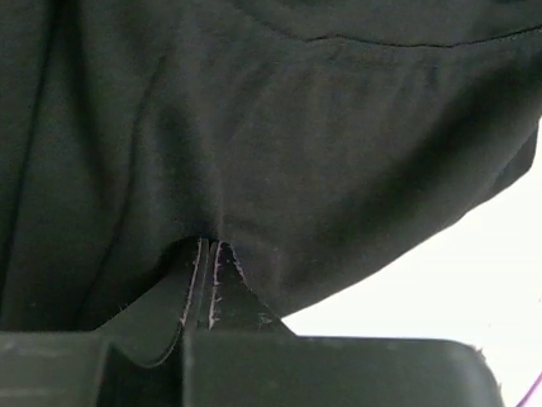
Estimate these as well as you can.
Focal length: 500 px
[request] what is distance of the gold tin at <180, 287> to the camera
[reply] not visible
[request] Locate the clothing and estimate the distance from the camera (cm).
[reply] <314, 116>, 17.6 cm
